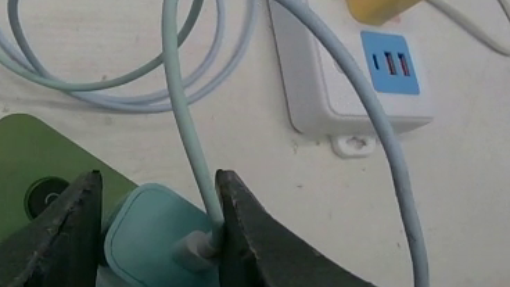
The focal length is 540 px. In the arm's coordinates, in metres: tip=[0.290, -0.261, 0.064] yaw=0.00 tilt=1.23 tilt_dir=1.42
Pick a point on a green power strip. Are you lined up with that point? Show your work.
Green power strip: pixel (24, 161)
Going straight down, the gripper lands at: (162, 185)
Gap right in the picture ~ -0.031 m
Gap up in the picture ~ 0.013 m
Picture right, in the arm's axes = (cos(yaw), sin(yaw)) = (cos(0.00), sin(0.00)) = (1.000, 0.000)
Picture up, in the arm's axes = (-sin(yaw), cos(yaw)) = (0.000, 1.000)
Move = gap right * picture right + gap up * picture up = -0.031 * (1.000, 0.000) + 0.013 * (0.000, 1.000) = (-0.031, 0.013) m
Goal = tip + move = (0.290, -0.261) + (-0.031, 0.013) = (0.259, -0.248) m
Length of the move = sqrt((-0.031)**2 + 0.013**2) = 0.034 m
Lined up (within 0.02 m)? 0.034 >= 0.02, so no
